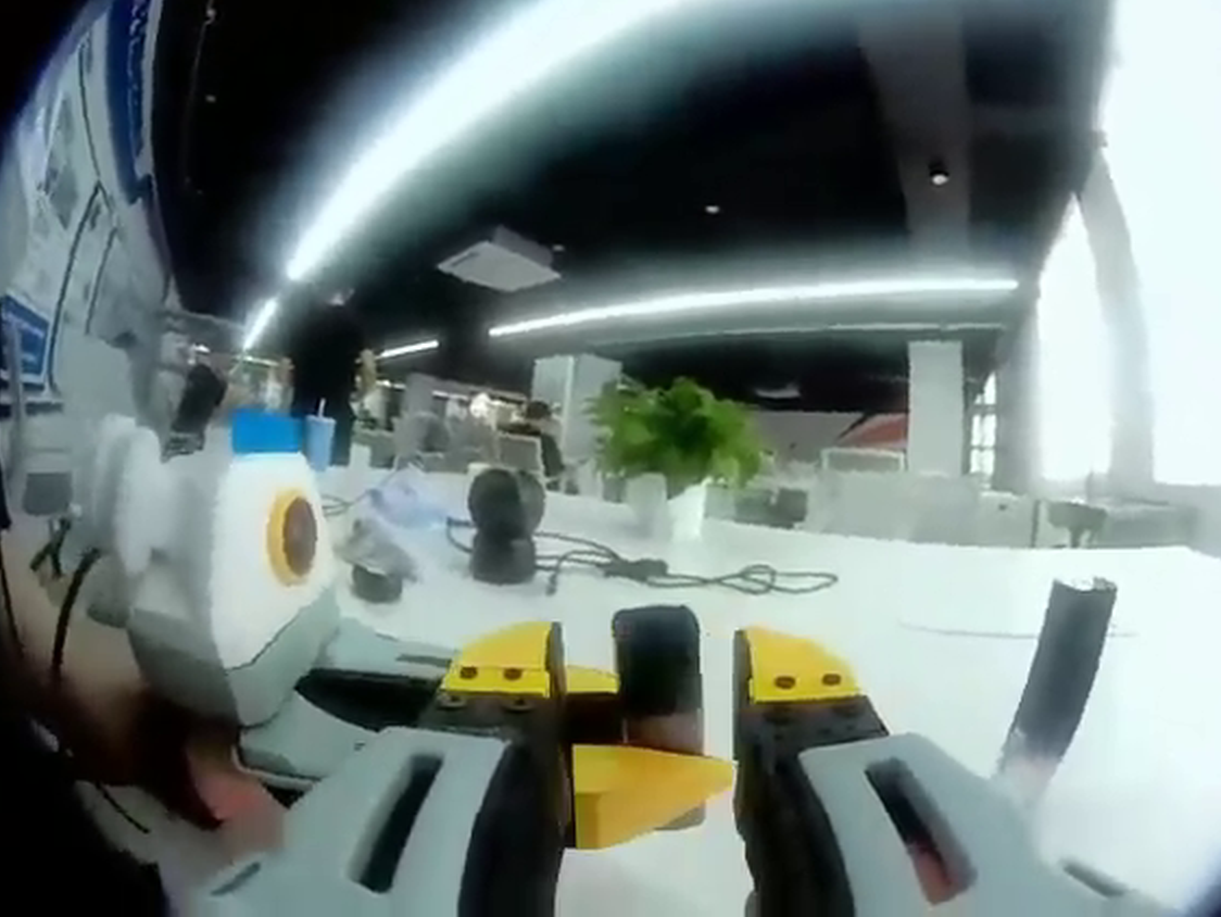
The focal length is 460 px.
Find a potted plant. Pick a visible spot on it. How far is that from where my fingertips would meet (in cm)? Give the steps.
Where the fingertips would meet: pixel (704, 599), depth ≈ 12.8 cm
Potted plant: pixel (672, 440), depth ≈ 82.3 cm
Forward = object depth - fingertip depth = 82.3 - 12.8 = 69.5 cm
Right of the fingertips ≈ -0.1 cm
Down from the fingertips ≈ -0.4 cm
Total distance = sqrt(forward^2 + right^2 + down^2) = sqrt(69.5^2 + (-0.1)^2 + (-0.4)^2) = 69.5 cm
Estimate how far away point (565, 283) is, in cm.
412.7
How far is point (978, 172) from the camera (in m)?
2.05
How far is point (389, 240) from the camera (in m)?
3.31
